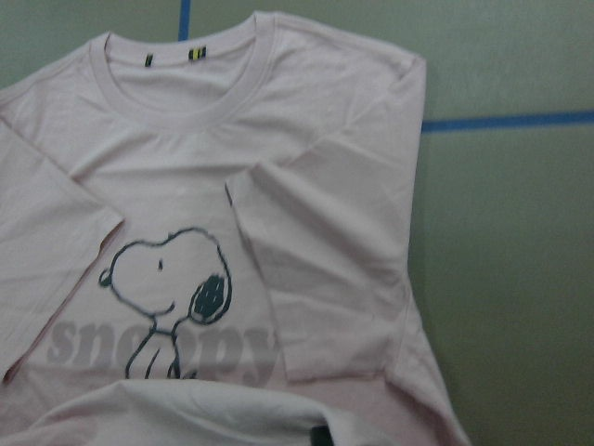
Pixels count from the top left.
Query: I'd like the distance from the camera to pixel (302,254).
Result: 33.2 cm
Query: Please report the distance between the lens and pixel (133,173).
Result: 38.1 cm
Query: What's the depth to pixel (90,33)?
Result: 42.9 cm
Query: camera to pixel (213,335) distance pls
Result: 33.4 cm
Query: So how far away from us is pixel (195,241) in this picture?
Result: 35.5 cm
